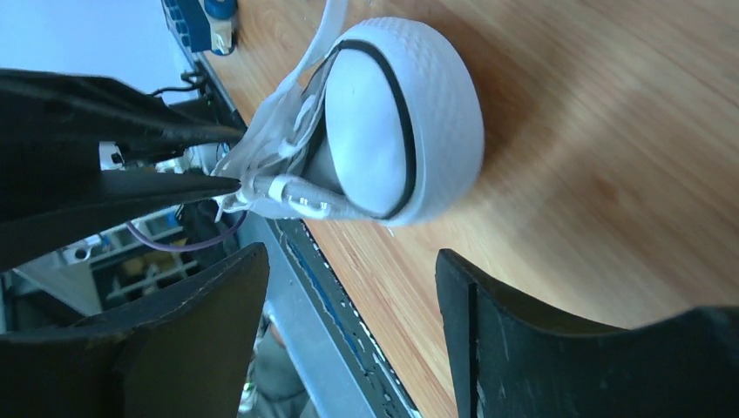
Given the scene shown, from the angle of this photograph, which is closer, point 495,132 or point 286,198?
point 495,132

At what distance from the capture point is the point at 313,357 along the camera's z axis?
61.6 centimetres

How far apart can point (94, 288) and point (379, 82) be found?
120.5 cm

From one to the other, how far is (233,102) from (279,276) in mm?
284

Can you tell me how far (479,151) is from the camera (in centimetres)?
13.0

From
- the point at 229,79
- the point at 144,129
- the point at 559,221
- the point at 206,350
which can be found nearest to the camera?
the point at 206,350

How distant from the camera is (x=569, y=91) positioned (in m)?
0.112

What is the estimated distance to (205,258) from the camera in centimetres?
92.2

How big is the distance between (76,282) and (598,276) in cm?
110.8

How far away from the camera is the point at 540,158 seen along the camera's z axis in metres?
0.129

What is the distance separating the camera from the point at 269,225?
1.744 feet

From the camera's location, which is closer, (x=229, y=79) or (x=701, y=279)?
(x=701, y=279)

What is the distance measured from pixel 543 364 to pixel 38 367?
7.0cm

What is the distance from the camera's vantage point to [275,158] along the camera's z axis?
0.193 meters

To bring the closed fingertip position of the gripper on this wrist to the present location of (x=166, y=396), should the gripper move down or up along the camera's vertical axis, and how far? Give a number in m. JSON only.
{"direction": "down", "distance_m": 0.019}

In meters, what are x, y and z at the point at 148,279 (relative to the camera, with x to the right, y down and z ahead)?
(-2.635, 0.888, 4.508)

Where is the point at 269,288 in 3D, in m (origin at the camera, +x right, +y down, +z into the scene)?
(-0.192, 0.164, 0.748)

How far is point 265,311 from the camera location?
0.895 meters

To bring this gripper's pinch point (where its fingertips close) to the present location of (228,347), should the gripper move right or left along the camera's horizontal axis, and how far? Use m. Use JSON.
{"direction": "left", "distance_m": 0.032}

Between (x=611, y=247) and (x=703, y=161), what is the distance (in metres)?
0.037

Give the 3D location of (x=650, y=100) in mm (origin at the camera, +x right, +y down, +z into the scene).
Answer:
(73, -27, 95)

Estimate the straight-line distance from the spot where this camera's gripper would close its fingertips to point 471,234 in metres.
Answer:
0.061

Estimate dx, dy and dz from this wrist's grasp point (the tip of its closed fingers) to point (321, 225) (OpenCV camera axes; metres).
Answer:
(-0.036, 0.000, 0.206)

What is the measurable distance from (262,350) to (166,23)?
81.1 cm

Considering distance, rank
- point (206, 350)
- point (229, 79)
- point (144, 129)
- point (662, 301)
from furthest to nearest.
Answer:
point (229, 79) → point (144, 129) → point (662, 301) → point (206, 350)

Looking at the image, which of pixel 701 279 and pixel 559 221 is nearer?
pixel 701 279

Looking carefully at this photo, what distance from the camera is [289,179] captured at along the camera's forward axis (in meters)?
0.185
